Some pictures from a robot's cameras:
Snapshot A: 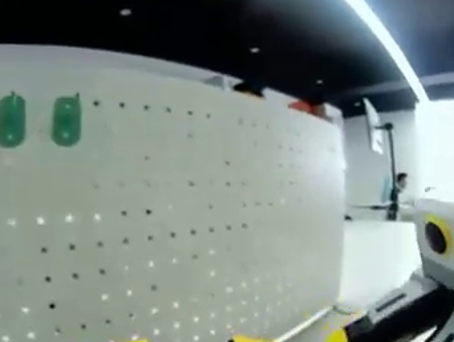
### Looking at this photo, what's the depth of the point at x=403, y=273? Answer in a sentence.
From where the picture was taken, the point at x=403, y=273 is about 65.9 centimeters away.

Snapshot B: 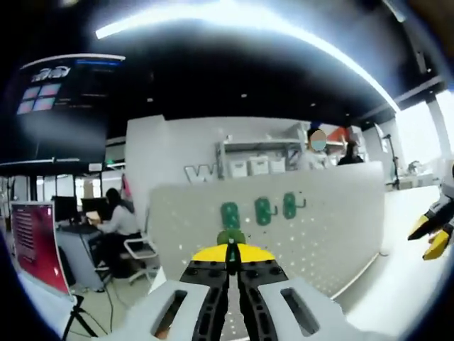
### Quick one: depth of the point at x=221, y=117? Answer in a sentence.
Measured from the camera, the point at x=221, y=117 is 287.7 centimeters away.

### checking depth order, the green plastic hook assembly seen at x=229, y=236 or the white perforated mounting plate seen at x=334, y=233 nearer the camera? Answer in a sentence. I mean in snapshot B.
Depth-wise, of the green plastic hook assembly seen at x=229, y=236 and the white perforated mounting plate seen at x=334, y=233, the nearer is the green plastic hook assembly.

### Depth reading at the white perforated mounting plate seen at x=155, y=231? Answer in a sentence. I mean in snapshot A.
The distance from the camera to the white perforated mounting plate seen at x=155, y=231 is 26.3 centimeters.

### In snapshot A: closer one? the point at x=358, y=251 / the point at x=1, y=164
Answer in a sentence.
Of the point at x=1, y=164 and the point at x=358, y=251, the one nearer the lens is the point at x=1, y=164.

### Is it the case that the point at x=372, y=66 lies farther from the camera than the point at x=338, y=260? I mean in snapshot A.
yep

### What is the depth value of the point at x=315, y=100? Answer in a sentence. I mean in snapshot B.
The camera sees the point at x=315, y=100 at a depth of 251.3 centimeters.

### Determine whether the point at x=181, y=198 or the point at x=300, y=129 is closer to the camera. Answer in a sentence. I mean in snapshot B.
Comparing the point at x=181, y=198 and the point at x=300, y=129, the smaller distance from the camera belongs to the point at x=181, y=198.

